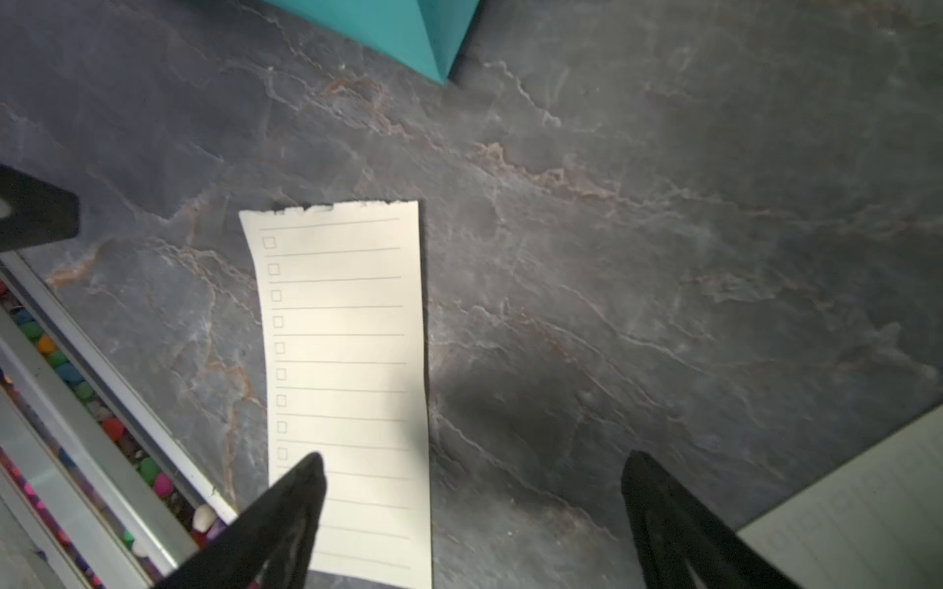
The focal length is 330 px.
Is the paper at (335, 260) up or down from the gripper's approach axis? up
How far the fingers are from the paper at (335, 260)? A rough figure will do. 0.09m
